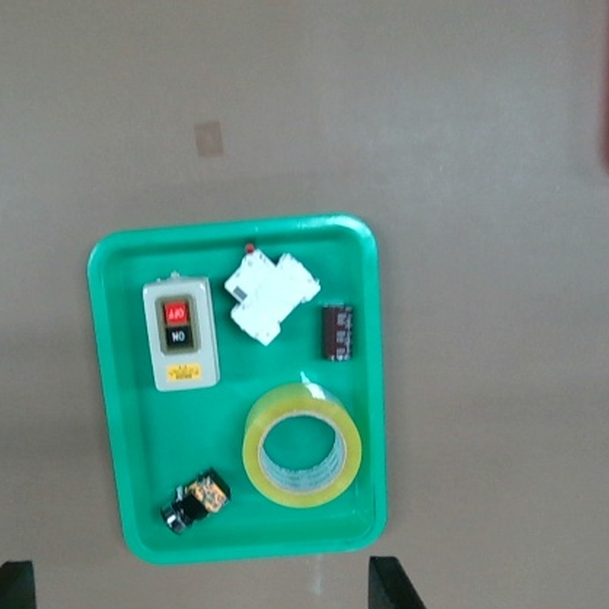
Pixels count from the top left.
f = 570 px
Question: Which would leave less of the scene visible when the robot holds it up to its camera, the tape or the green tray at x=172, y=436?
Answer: the green tray

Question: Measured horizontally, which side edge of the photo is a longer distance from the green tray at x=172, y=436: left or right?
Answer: right

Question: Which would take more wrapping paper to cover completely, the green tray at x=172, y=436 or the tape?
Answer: the green tray

